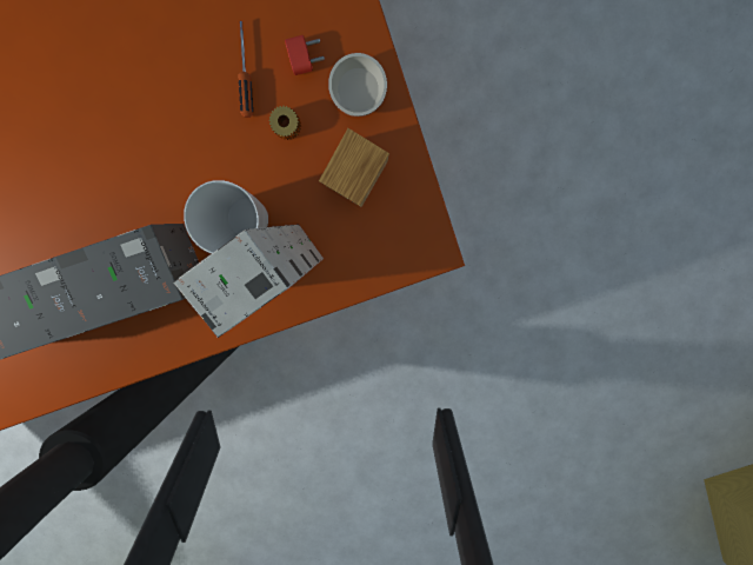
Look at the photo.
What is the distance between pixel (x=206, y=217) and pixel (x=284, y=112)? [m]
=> 0.149 metres.
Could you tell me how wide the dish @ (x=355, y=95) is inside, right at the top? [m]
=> 0.060 metres.
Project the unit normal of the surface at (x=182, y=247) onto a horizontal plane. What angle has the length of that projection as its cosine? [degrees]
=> 0°.
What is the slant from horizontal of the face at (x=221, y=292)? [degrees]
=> 0°.
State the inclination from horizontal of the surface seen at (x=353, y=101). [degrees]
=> 1°.
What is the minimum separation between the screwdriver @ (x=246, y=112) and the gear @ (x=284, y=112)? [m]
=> 0.023 metres.
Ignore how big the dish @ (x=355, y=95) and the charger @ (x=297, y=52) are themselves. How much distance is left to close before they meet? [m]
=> 0.018 metres.
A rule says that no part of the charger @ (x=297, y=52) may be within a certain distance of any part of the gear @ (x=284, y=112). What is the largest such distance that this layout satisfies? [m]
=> 0.039 metres.
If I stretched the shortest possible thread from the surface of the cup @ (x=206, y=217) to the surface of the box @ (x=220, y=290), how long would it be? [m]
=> 0.004 metres.
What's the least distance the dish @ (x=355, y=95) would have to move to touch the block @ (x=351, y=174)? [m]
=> 0.024 metres.
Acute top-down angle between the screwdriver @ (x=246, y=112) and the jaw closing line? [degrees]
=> 89°.
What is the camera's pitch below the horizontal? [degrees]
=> 80°.
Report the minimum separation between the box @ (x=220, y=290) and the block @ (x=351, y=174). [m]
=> 0.059 metres.
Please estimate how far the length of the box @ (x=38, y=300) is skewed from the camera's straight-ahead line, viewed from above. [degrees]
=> 75°.
